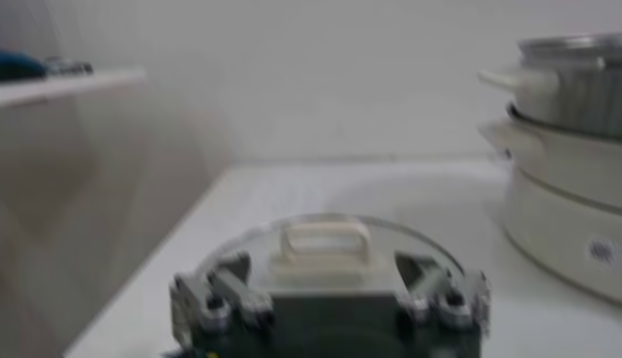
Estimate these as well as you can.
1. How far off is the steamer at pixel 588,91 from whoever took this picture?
301 mm or so.
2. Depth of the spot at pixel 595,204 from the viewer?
Roughly 317 mm.
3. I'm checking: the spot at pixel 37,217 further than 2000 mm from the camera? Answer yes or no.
No
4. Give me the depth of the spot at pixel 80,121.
I'd estimate 782 mm.
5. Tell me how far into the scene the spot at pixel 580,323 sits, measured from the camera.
308 mm, roughly.
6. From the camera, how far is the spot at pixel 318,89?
Estimated at 719 mm.
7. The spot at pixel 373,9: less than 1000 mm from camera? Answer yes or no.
Yes
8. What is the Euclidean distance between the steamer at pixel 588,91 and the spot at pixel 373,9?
442 mm
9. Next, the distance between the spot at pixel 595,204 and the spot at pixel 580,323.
Around 101 mm.
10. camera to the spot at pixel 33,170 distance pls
That's 835 mm.
